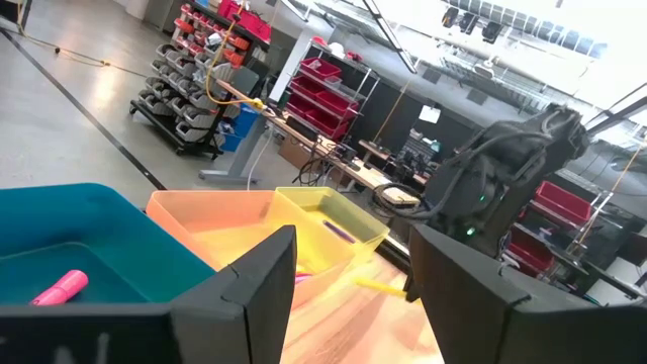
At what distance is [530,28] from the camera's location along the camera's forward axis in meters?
3.79

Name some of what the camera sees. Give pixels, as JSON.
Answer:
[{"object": "purple marker", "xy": [339, 233]}]

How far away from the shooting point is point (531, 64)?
406.1cm

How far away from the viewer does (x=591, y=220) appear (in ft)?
11.73

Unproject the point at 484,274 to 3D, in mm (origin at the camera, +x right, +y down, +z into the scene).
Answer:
(34, 19, 70)

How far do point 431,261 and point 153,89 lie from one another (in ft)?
11.60

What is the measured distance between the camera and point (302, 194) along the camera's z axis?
0.71 meters

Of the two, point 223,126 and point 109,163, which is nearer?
point 109,163

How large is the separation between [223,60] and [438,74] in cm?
351.7

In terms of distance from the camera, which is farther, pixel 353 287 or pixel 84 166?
pixel 84 166

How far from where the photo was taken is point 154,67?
10.198 feet

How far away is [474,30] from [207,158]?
146.49 inches

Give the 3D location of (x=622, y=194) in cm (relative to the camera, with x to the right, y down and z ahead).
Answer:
(360.1, 11.8, 394.1)

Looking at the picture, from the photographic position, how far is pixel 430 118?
4897 mm

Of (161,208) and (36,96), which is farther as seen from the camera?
(36,96)

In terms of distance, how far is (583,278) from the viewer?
3401mm

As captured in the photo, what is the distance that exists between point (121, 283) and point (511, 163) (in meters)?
0.46

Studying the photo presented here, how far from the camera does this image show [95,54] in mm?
3921
